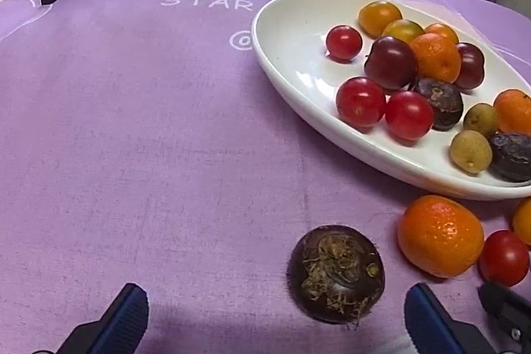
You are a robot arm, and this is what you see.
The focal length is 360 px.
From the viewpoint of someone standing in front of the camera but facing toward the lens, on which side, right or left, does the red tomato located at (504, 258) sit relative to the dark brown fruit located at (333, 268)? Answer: Left.
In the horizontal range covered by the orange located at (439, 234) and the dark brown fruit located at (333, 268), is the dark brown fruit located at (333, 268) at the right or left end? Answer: Left.
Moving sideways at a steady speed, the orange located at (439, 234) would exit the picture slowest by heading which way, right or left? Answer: Left.
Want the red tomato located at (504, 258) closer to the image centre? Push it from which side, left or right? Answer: Right.
